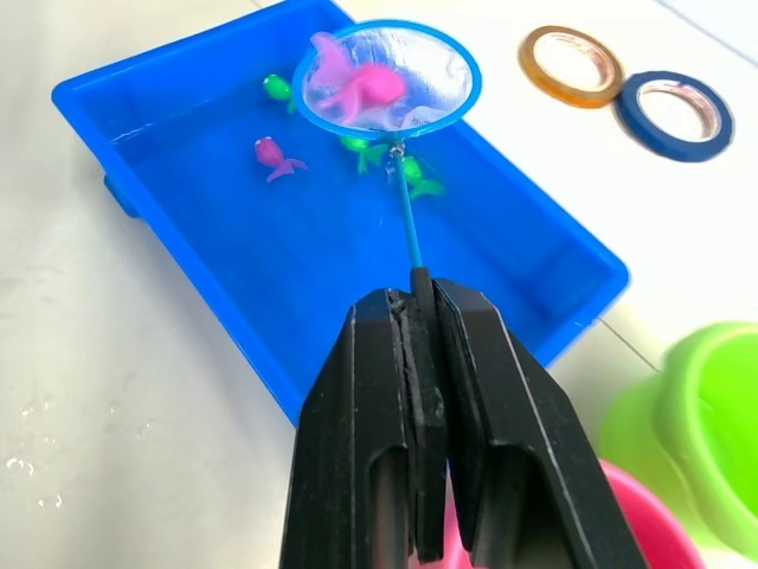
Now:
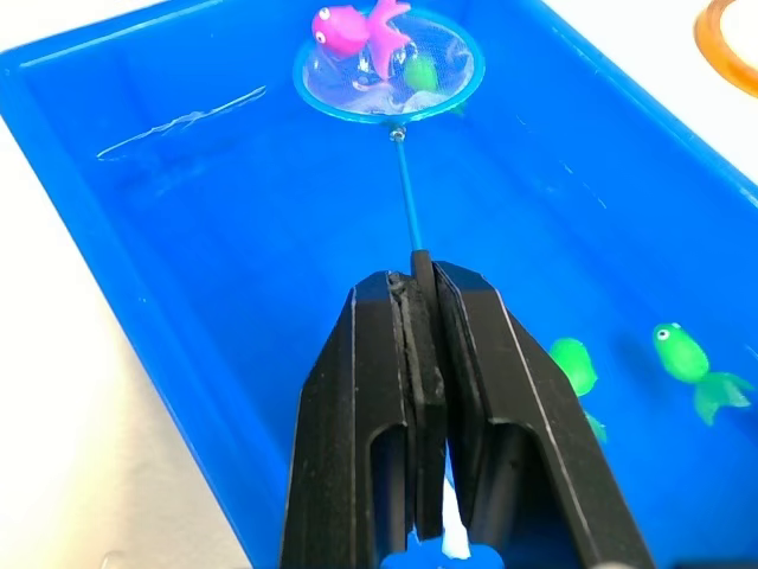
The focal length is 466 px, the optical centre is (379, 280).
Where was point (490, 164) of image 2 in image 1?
hidden
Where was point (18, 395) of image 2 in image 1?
[60, 278]
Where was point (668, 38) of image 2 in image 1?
[513, 34]
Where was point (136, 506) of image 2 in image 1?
[143, 334]
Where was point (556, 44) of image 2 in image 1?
hidden
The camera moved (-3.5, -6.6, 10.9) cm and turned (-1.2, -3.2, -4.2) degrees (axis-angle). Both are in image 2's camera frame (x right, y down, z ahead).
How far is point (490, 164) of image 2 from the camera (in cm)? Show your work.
In image 1: hidden, so can't triangulate
Depth by eye ~ 23.4 cm
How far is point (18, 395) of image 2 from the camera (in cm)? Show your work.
In image 1: (60, 278)
Lens distortion: small
With the camera's turn undone = (60, 278) rotated by (1.2, 3.2, 4.2) degrees = (98, 247)
Disparity in y = 247 - 395 = -148 px
Pixels from centre = 247 - 280 = -33 px
Depth = (focal length * move down - pixels from centre * move ahead) / disparity = (466 * (-6.6) - (-33) * 10.9) / (-148) = (-3075.6 - (-359.7)) / (-148) = -2715.9 / (-148) = 18.4 cm
